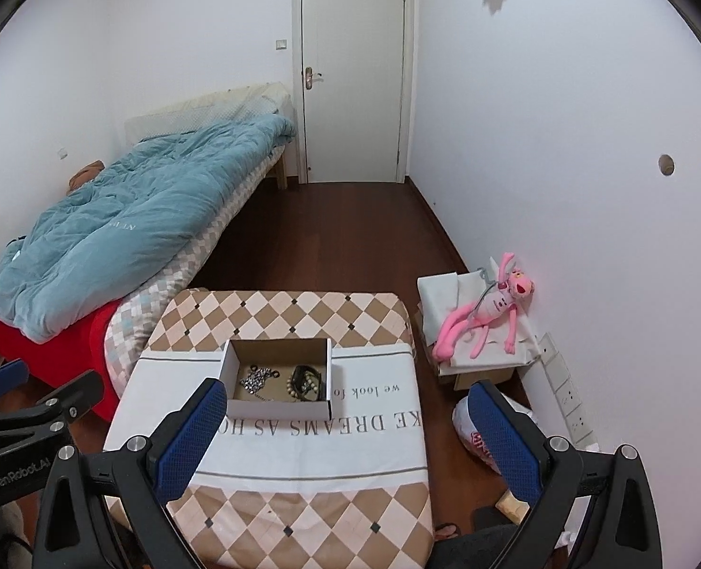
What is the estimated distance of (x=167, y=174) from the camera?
1.178m

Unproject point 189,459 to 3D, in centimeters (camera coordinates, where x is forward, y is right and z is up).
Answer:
(7.0, -5.1, -5.5)

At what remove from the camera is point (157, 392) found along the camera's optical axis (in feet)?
1.455

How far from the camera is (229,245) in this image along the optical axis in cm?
168.4

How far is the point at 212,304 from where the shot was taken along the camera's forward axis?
0.632 metres

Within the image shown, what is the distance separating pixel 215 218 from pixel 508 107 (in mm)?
1169

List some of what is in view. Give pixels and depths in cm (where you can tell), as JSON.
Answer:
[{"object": "silver chain", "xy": [255, 379]}, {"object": "blue quilt", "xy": [127, 223], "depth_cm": 61.9}, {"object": "closed door", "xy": [351, 76], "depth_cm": 186.7}, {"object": "beige bead bracelet", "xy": [293, 384]}, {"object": "open cardboard box", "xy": [232, 355], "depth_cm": 47.2}, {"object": "checkered cloth", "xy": [302, 511], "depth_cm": 31.3}]

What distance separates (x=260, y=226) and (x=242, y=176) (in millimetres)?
658

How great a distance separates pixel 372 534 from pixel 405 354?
1.087ft

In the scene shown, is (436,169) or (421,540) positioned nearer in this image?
(421,540)

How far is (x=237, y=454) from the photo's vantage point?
37.3cm

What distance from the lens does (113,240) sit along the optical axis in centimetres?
56.3

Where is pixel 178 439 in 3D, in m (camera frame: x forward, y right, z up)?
(0.067, -0.051, -0.046)

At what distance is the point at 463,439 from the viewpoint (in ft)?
2.366

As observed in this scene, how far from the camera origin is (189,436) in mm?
73

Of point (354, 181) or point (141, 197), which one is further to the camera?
point (354, 181)

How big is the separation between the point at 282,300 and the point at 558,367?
2.598 ft

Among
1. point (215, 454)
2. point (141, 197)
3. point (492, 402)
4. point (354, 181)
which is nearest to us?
point (492, 402)
